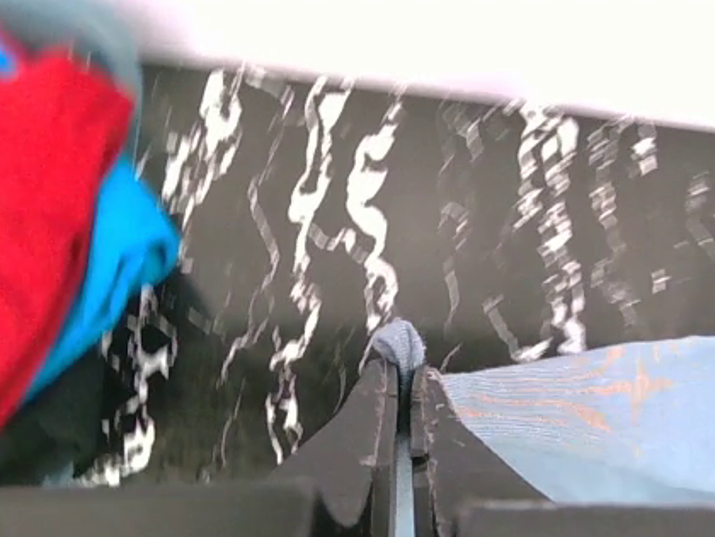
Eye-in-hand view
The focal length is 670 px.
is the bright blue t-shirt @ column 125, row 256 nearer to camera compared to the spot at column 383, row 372 nope
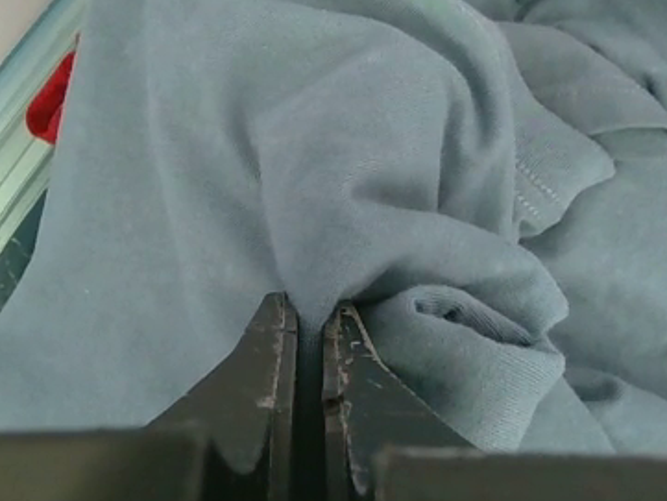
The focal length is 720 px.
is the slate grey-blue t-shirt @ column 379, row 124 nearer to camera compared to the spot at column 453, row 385 nope
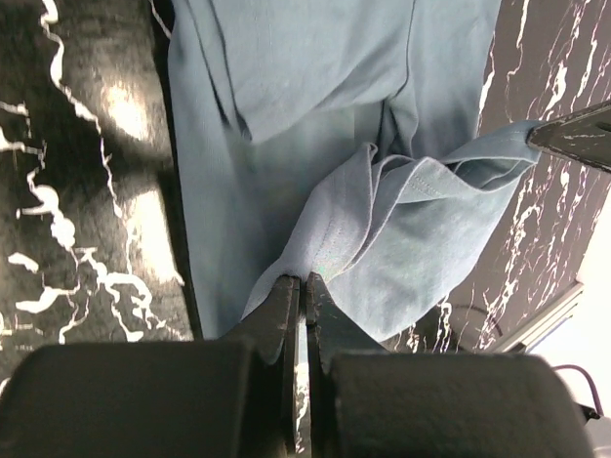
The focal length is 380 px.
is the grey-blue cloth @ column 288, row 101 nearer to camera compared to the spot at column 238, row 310 yep
